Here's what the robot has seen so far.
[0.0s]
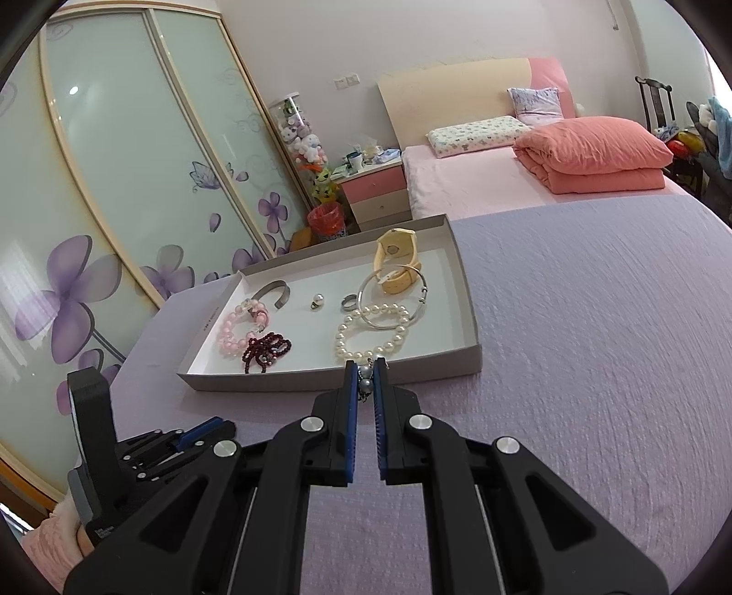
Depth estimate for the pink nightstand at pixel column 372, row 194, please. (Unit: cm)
About 188.1 centimetres.
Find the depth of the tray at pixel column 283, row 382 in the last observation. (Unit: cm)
It's 23.3 centimetres away.
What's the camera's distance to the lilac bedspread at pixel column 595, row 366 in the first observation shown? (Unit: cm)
The depth is 15.7 centimetres.
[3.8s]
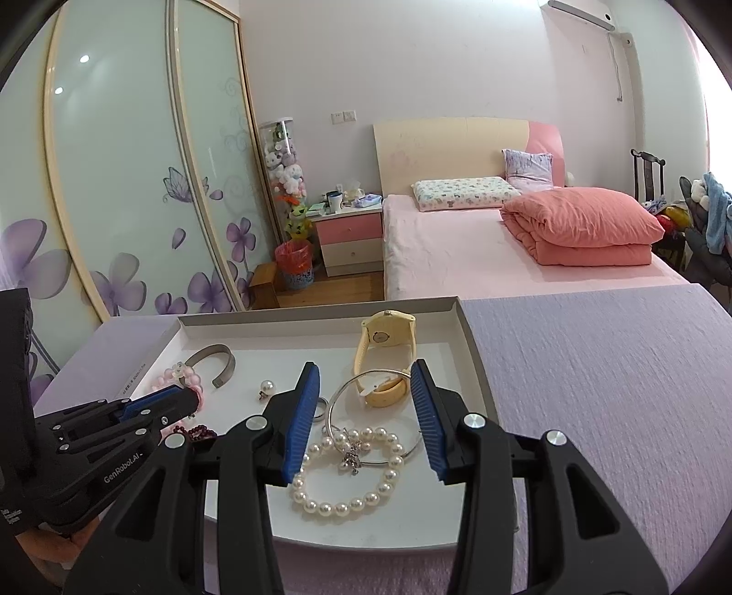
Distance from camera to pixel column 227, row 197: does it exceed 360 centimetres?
no
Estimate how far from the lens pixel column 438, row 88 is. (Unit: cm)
Looks like 156.7 centimetres.
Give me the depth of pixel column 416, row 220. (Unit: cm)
It's roughly 146.6 centimetres from the lens.
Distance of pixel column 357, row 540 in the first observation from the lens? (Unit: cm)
13.3 centimetres or so.
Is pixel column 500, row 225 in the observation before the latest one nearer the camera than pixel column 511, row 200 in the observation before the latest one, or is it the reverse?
It looks like pixel column 500, row 225 in the observation before the latest one is nearer.
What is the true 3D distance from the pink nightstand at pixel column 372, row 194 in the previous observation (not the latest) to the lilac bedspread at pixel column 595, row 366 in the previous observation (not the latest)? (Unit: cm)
Somewhere around 189.1 centimetres.
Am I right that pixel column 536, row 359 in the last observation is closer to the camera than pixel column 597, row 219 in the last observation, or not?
yes
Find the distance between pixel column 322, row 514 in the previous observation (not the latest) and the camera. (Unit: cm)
I'd say 15.3 centimetres.
